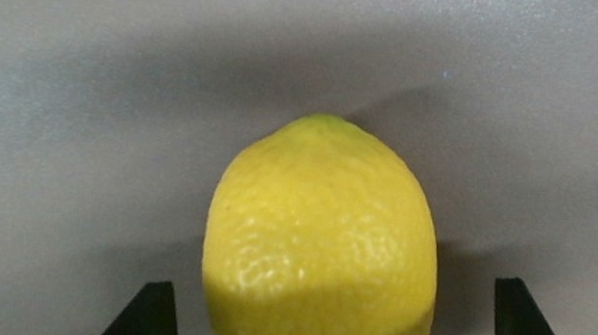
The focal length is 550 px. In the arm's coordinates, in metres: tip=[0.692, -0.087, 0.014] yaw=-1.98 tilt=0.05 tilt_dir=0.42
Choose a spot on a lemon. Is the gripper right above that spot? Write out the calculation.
Lemon: pixel (319, 257)
Spot straight below the gripper: (336, 288)
Gap right in the image: about 0.000 m
Gap up in the image: about 0.025 m
Image right, in the arm's axes = (cos(yaw), sin(yaw)) = (cos(-1.98), sin(-1.98)) = (-0.398, -0.917)
Image up, in the arm's axes = (-sin(yaw), cos(yaw)) = (0.917, -0.398)
Move = gap right * image right + gap up * image up = 0.000 * (-0.398, -0.917) + 0.025 * (0.917, -0.398) = (0.023, -0.010) m
Goal = tip + move = (0.692, -0.087) + (0.023, -0.010) = (0.715, -0.097) m
Distance to move = sqrt(0.023^2 + (-0.010)^2) = 0.025 m
Lined up (within 0.02 m)? 0.025 >= 0.02, so no
